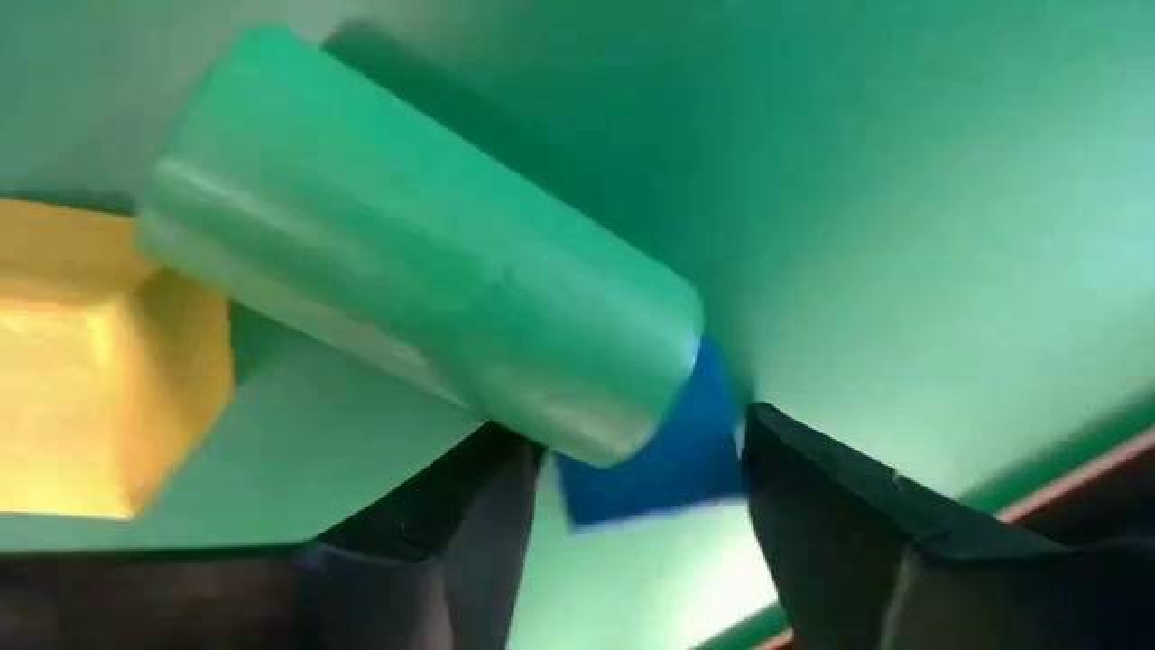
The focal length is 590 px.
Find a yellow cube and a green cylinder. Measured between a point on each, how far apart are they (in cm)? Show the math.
Yellow cube: pixel (91, 369), depth ≈ 6.4 cm
Green cylinder: pixel (415, 271), depth ≈ 6.5 cm
Difference across the image ≈ 3.7 cm
Depth difference = 6.5 - 6.4 = 0.1 cm
Straight-line distance = √(difference across the image² + depth difference²) = √(3.7² + 0.1²) = 3.7 cm
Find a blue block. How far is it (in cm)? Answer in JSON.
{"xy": [654, 459], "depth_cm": 9.6}
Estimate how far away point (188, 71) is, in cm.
7.6
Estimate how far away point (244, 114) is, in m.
0.060
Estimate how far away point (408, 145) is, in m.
0.066
